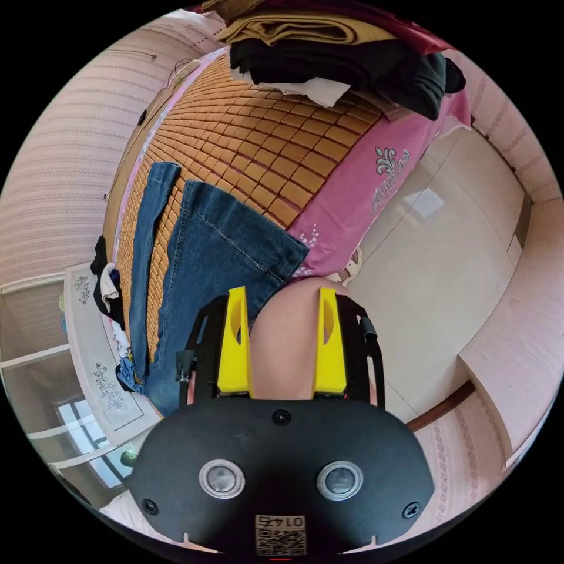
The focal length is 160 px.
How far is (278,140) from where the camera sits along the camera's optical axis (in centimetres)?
18.4

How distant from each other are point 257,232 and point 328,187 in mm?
109

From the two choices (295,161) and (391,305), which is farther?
(391,305)

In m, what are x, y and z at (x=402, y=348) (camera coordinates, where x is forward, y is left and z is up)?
(0.611, -0.544, -0.274)

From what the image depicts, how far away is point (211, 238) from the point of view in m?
0.248

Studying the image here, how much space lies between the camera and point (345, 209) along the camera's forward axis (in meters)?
0.196

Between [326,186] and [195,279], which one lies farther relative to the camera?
[195,279]

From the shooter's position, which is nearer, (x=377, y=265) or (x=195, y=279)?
(x=195, y=279)

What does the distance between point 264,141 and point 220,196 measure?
112 millimetres

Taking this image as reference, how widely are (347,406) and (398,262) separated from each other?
2.349ft

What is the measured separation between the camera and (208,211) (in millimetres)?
241

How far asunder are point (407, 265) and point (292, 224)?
621mm

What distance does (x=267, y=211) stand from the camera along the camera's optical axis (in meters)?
0.210

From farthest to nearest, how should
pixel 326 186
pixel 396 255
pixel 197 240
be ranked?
pixel 396 255 > pixel 197 240 > pixel 326 186

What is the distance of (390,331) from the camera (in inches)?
24.82

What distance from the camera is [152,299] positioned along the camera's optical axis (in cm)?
43.3

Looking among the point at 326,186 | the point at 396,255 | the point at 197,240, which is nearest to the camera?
the point at 326,186

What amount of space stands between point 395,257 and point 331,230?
1.790ft

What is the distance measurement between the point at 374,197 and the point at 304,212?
0.110m

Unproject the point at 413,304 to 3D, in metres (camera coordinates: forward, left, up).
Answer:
(0.572, -0.554, -0.067)

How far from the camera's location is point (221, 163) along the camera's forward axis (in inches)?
9.32

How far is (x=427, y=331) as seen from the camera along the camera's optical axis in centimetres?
55.3

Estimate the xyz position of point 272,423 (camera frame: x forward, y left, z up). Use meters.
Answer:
(0.042, 0.004, -0.043)
